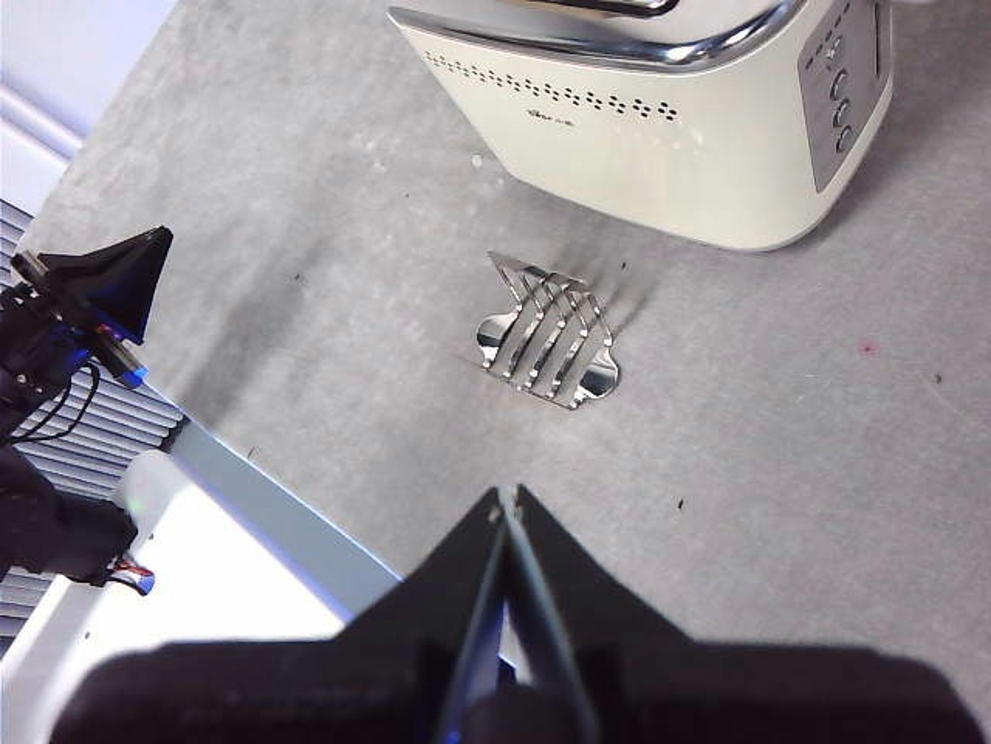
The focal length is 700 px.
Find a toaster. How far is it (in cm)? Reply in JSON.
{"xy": [666, 126], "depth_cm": 32.8}
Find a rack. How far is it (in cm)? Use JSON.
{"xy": [550, 329], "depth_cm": 47.7}
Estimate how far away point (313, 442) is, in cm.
53.7
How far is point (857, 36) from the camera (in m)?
0.320
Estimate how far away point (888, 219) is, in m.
0.403
